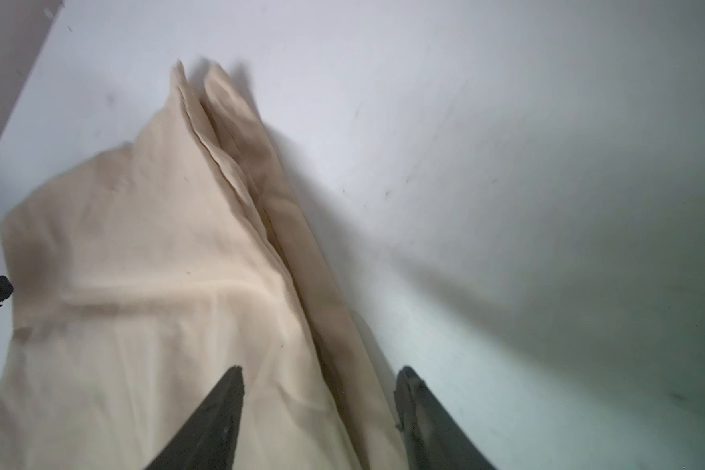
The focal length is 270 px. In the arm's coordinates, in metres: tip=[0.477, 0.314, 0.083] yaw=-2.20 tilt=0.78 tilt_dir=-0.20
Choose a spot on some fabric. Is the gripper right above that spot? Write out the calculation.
Fabric: pixel (171, 279)
Going straight down, the gripper lands at: (358, 348)
Gap right in the image ≈ -0.123 m
Gap up in the image ≈ 0.037 m
Image right, in the arm's axes = (cos(yaw), sin(yaw)) = (cos(-2.20), sin(-2.20)) = (-0.589, -0.808)
Image up, in the arm's axes = (-sin(yaw), cos(yaw)) = (0.808, -0.589)
Move = gap right × image right + gap up × image up = -0.123 × (-0.589, -0.808) + 0.037 × (0.808, -0.589) = (0.102, 0.078) m
Goal = tip + move = (0.477, 0.314) + (0.102, 0.078) = (0.579, 0.392) m
Distance to move = √(0.102² + 0.078²) = 0.128 m
Lined up (within 0.02 m)? 0.128 ≥ 0.02, so no
